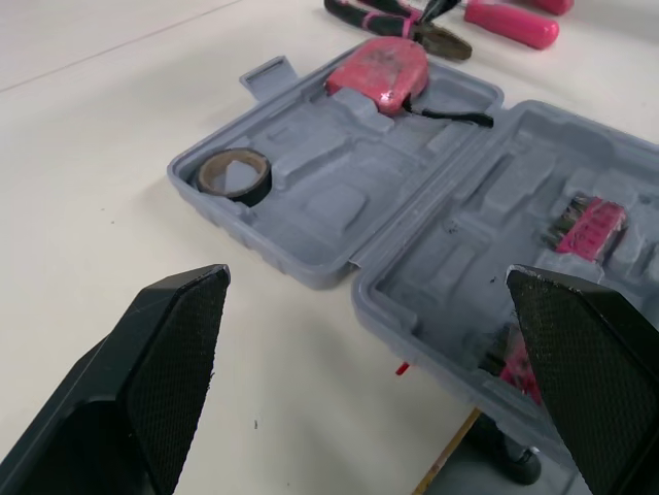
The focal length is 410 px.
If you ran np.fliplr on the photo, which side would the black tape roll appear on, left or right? Right.
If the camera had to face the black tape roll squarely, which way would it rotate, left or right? Left.
